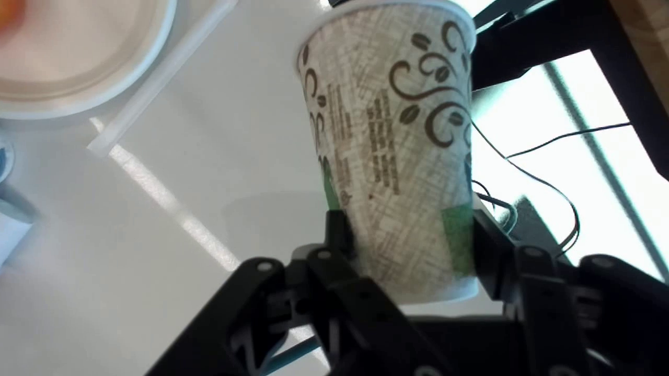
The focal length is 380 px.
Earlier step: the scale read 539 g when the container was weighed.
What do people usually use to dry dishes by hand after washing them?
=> A dish towel
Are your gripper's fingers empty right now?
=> No, they are holding something.
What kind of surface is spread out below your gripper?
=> It is a smooth, pale grey or white surface, like a tabletop.
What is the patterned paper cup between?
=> Your black gripper fingers
Which has the larger depth value, the paper-looking cup located at (387, 157) or the point at (624, 53)? Reply in plain English.
=> The more distant is the point at (624, 53).
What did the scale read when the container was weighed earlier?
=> 539 g
